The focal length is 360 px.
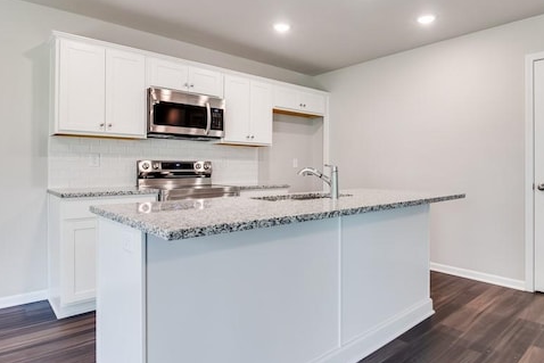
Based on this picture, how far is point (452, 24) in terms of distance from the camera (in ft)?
10.4

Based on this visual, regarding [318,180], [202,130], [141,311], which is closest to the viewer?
[141,311]

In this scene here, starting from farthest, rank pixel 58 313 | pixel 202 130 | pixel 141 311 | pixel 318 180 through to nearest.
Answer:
1. pixel 318 180
2. pixel 202 130
3. pixel 58 313
4. pixel 141 311

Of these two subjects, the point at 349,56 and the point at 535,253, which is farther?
the point at 349,56

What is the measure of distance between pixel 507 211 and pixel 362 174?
1.68 m

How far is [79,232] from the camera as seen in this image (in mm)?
2789

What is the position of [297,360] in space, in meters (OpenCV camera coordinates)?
(0.13, 0.87, 1.75)

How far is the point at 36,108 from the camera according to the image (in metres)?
3.13

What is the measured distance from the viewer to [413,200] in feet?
6.90

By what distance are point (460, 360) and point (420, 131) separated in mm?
2477

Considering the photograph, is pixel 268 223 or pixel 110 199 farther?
pixel 110 199

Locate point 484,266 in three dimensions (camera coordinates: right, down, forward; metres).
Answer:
(2.06, 0.83, 3.31)

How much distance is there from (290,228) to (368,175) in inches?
113

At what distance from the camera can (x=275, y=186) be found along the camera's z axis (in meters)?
3.95

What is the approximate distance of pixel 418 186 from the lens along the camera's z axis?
382cm

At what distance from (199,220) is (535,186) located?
9.98ft

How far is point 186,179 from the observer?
3813mm

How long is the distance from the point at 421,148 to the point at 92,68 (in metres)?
3.20

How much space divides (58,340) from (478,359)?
2575 mm

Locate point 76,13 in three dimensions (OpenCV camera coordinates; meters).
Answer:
(-1.67, -1.45, 3.27)

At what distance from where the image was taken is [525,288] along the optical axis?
119 inches

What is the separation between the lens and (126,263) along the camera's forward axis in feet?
4.68

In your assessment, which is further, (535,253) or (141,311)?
(535,253)
